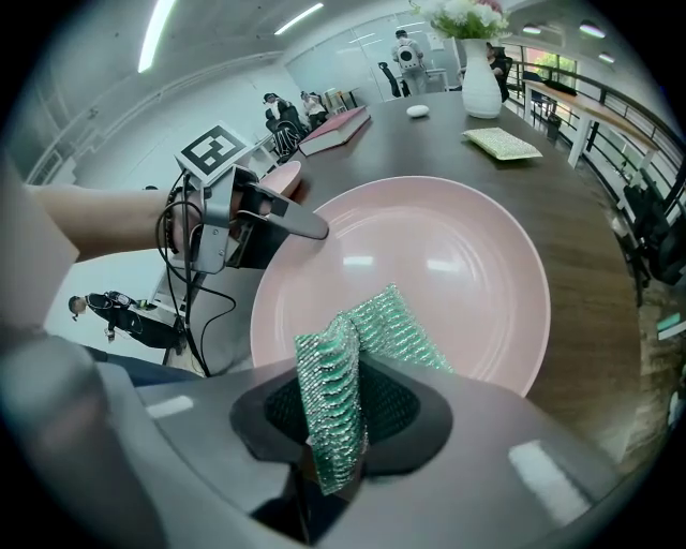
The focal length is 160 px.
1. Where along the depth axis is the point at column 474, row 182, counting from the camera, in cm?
16.2 cm, roughly.
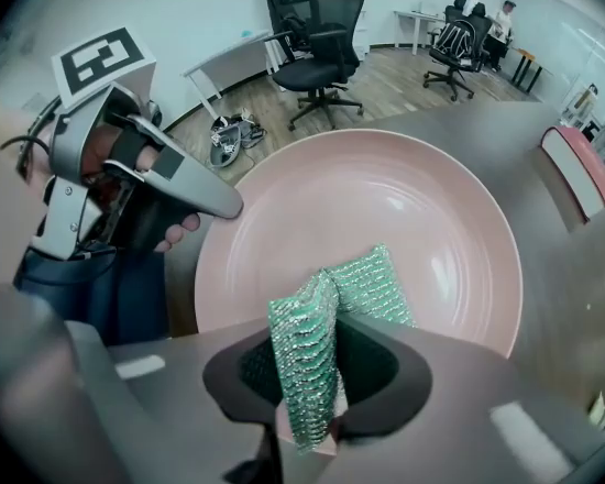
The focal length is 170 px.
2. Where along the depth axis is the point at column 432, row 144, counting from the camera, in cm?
14.4 cm, roughly.
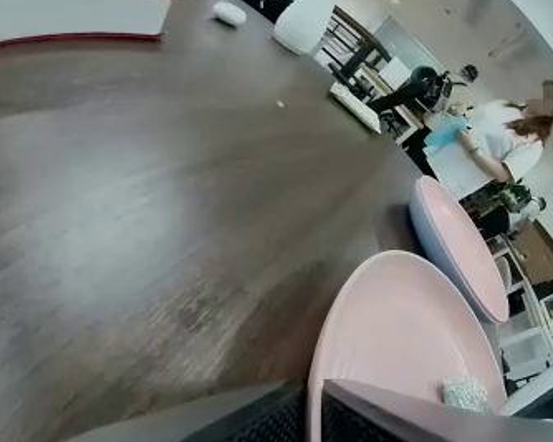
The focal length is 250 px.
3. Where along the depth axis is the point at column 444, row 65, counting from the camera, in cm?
368.0 cm, roughly.
